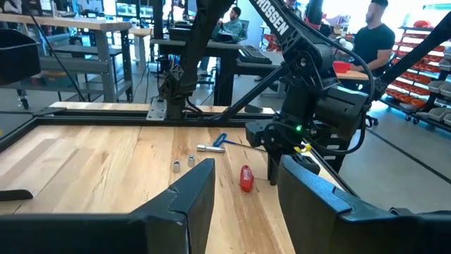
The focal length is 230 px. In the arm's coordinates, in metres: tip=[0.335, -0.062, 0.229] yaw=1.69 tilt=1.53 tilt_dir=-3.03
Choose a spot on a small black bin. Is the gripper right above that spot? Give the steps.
Small black bin: pixel (19, 57)
Spot straight below the gripper: below the picture
Gap right in the picture ≈ -0.260 m
Gap up in the picture ≈ 0.188 m
Picture right, in the arm's axes = (cos(yaw), sin(yaw)) = (cos(1.69), sin(1.69)) = (-0.119, 0.993)
Picture up, in the arm's axes = (-sin(yaw), cos(yaw)) = (-0.993, -0.119)
Move = gap right * picture right + gap up * picture up = -0.260 * (-0.119, 0.993) + 0.188 * (-0.993, -0.119) = (-0.156, -0.281) m
Target = tip + move = (0.335, -0.062) + (-0.156, -0.281) = (0.179, -0.343) m
Length of the move = sqrt((-0.156)^2 + (-0.281)^2) = 0.321 m
Lined up (within 0.02 m)? 0.321 >= 0.02, so no
